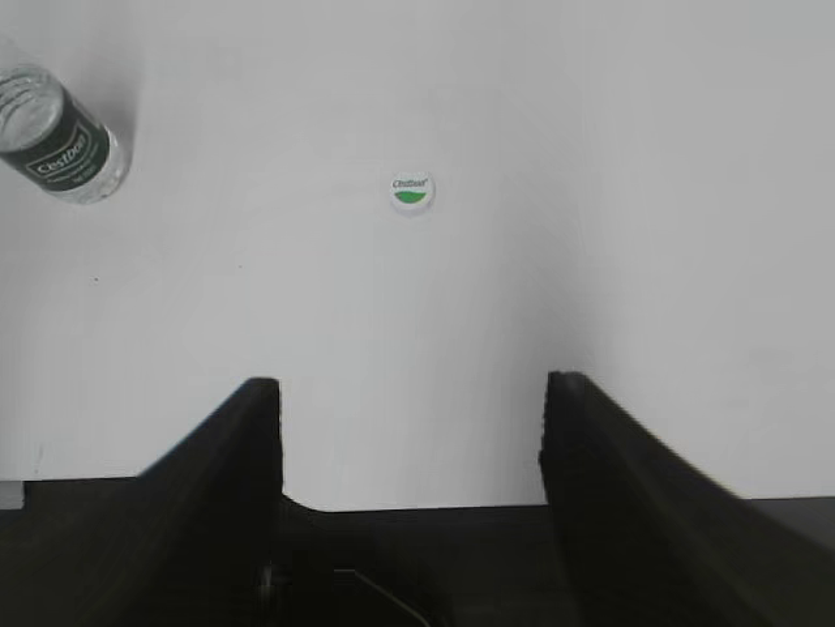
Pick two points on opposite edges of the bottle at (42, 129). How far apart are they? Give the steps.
Actual size ≈ 5.8 cm
Endpoints: (9, 164), (73, 97)
Size in the image = √((73 − 9)² + (164 − 97)²) = 93 px
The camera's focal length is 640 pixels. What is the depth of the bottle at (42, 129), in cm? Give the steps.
Distance from the camera = focal length × actual size / size in the image = 640 × 5.8 / 93 = 39.9 cm
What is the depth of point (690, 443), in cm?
38.8
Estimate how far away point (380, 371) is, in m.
0.41
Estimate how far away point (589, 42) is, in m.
0.47
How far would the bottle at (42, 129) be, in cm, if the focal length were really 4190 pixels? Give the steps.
Distance from the camera = focal length × actual size / size in the image = 4190 × 5.8 / 93 = 261.3 cm
